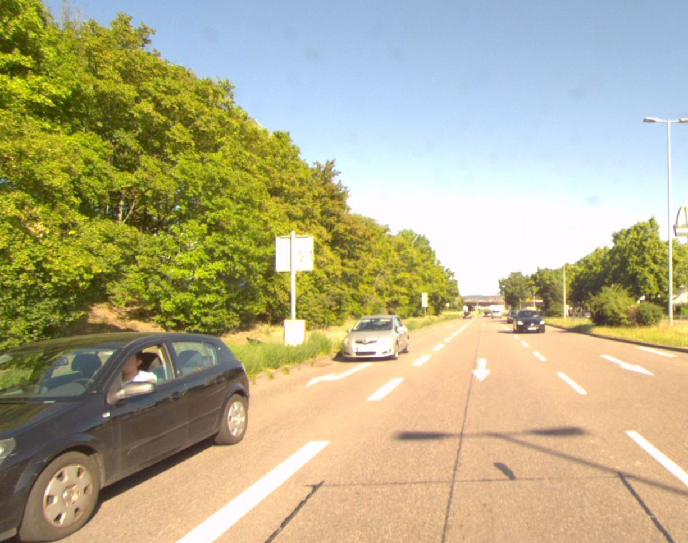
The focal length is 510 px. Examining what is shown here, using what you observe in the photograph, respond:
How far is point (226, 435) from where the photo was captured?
6592 millimetres

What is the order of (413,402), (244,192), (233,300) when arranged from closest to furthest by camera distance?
(413,402) → (244,192) → (233,300)

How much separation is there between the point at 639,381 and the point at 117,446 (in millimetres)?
9329

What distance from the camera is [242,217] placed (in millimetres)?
22441

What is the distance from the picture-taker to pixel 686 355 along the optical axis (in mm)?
13474

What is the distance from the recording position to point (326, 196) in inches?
1423

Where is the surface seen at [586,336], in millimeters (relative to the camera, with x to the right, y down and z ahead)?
(12529, 3324, 24314)

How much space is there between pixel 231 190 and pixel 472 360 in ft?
34.8

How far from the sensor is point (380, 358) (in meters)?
16.5

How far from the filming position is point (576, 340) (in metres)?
22.3

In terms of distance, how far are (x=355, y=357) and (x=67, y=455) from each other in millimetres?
12513

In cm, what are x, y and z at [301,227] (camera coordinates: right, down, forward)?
(-197, -244, 3068)

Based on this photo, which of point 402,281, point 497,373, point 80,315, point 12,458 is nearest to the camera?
point 12,458

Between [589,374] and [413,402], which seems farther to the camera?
[589,374]

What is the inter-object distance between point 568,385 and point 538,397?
1.58 m

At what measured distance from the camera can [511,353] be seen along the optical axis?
1791 centimetres

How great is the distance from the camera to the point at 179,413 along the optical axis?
224 inches

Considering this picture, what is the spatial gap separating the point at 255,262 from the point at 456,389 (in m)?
14.3

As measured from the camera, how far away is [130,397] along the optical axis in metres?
5.82

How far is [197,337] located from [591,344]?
51.2 feet

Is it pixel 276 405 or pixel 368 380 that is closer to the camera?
pixel 276 405

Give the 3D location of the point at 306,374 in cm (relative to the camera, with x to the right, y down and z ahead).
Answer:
(-91, 292, 1498)

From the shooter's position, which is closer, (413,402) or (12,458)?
(12,458)
